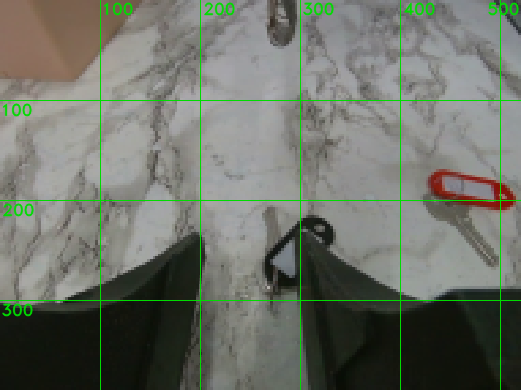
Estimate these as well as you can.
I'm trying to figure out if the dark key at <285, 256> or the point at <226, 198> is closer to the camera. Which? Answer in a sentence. I'd say the dark key at <285, 256>.
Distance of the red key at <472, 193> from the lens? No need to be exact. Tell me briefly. 7 inches, roughly.
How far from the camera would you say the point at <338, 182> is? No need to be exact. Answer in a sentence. That's 8 inches.
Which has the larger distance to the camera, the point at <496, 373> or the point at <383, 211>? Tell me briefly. Looks like the point at <383, 211>.
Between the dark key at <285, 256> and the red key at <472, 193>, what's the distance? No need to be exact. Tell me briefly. Roughly 5 inches.
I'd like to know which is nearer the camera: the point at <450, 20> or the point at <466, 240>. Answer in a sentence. That would be the point at <466, 240>.
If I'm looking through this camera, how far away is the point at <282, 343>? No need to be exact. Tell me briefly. 6 inches or so.
